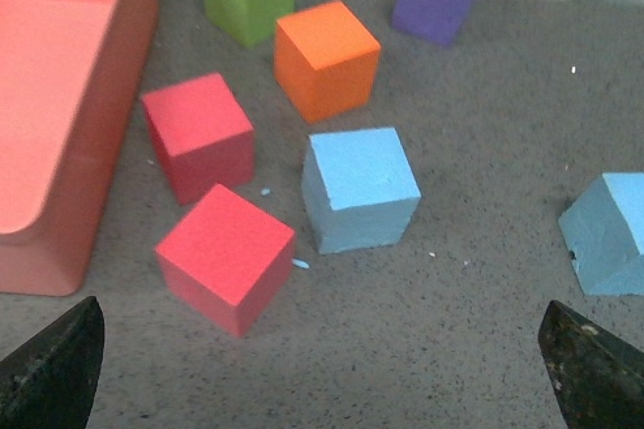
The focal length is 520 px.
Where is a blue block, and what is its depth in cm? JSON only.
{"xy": [625, 228], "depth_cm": 31.3}
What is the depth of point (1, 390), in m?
0.073
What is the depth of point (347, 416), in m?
0.307
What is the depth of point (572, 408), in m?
0.090
